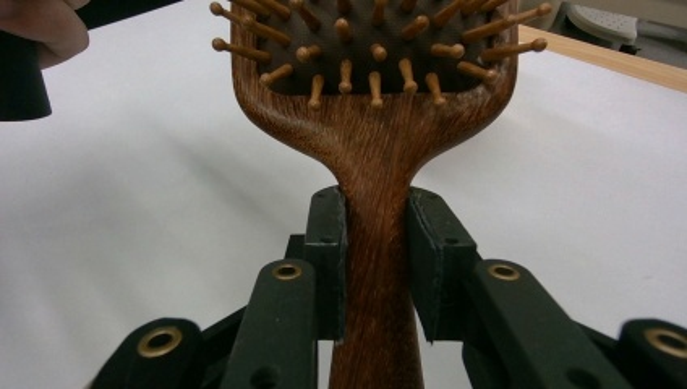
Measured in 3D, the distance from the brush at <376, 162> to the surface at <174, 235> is 18.3 centimetres.
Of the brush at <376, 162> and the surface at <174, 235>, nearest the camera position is the brush at <376, 162>.
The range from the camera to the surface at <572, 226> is 22.0 centimetres.
